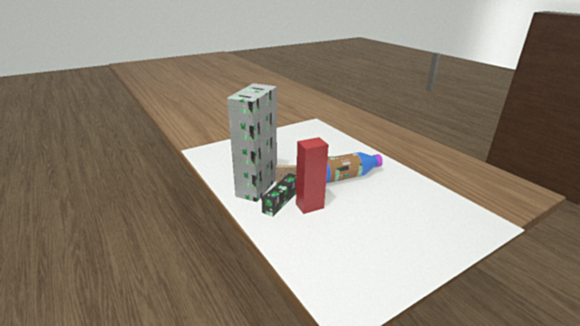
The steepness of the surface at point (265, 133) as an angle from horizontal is 90 deg.
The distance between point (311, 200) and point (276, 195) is 6.6 centimetres.
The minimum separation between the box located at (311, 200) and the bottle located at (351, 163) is 4.3 centimetres.
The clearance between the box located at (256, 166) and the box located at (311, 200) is 7.3 centimetres.
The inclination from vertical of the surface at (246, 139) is 0 deg.
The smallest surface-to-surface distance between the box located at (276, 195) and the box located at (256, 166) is 2.7 centimetres.
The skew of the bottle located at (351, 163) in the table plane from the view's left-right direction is 21 deg.
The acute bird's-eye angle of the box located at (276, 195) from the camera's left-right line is 60 deg.
